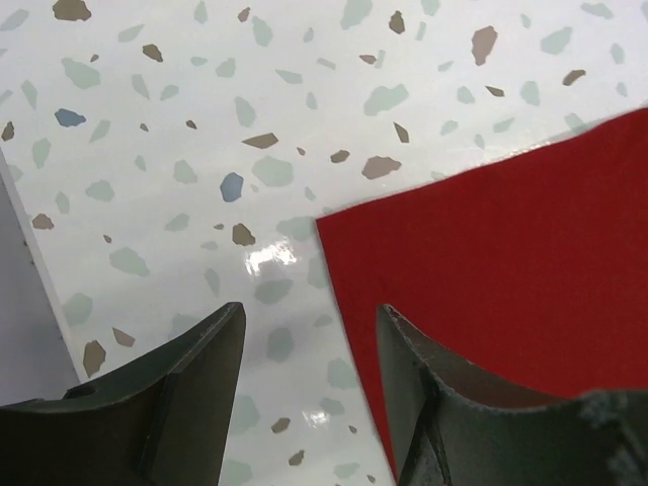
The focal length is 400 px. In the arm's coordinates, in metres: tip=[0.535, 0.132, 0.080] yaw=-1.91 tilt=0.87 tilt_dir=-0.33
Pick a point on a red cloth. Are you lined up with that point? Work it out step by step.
Red cloth: pixel (513, 258)
Going straight down, the gripper lands at: (314, 294)
Offset right in the image ≈ 0.109 m
Offset up in the image ≈ 0.019 m
Image right, in the arm's axes = (cos(yaw), sin(yaw)) = (cos(-1.91), sin(-1.91)) = (-0.333, -0.943)
Image up, in the arm's axes = (-sin(yaw), cos(yaw)) = (0.943, -0.333)
Move = offset right · image right + offset up · image up = 0.109 · (-0.333, -0.943) + 0.019 · (0.943, -0.333) = (-0.018, -0.109) m
Target = tip + move = (0.535, 0.132) + (-0.018, -0.109) = (0.517, 0.023) m
Distance to move = √((-0.018)² + (-0.109)²) = 0.110 m
Lined up (within 0.02 m)? 0.110 ≥ 0.02, so no
